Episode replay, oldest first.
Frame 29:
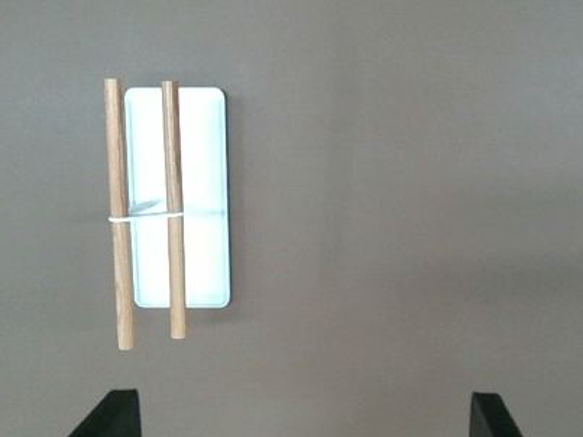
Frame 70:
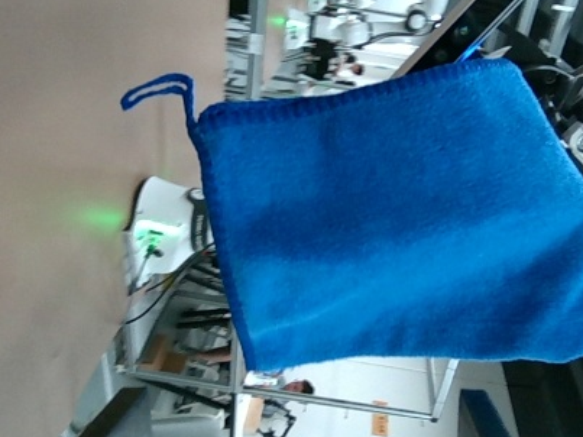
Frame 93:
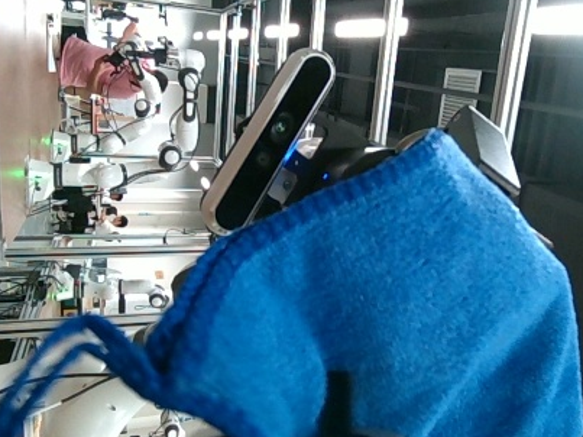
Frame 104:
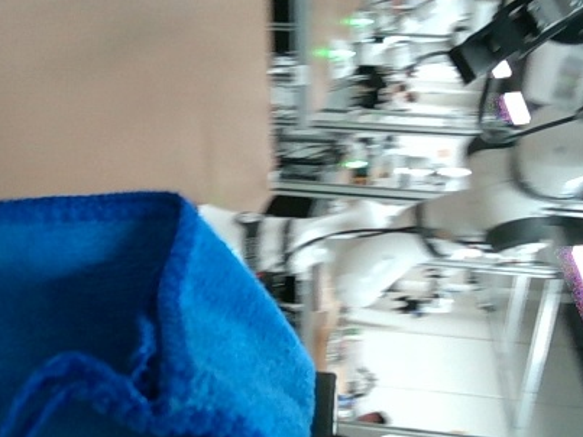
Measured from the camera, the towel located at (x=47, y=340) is 19.5 centimeters away.
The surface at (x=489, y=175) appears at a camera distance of 78.8 centimeters.
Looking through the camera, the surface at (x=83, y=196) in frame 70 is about 87.7 centimeters away.
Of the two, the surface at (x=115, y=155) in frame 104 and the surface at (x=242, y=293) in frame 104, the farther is the surface at (x=115, y=155) in frame 104.
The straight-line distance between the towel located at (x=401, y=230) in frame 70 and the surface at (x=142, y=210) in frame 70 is 88.9 centimeters.
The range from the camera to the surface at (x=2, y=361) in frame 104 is 19.6 centimeters.
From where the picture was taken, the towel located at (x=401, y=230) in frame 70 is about 25.7 centimeters away.
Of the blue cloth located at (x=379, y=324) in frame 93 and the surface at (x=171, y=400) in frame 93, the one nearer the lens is the surface at (x=171, y=400) in frame 93.
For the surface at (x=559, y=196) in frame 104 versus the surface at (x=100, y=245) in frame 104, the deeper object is the surface at (x=559, y=196) in frame 104.
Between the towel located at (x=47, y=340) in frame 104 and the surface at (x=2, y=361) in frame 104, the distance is 1.6 centimeters.
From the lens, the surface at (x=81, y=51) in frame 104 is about 72.9 centimeters away.
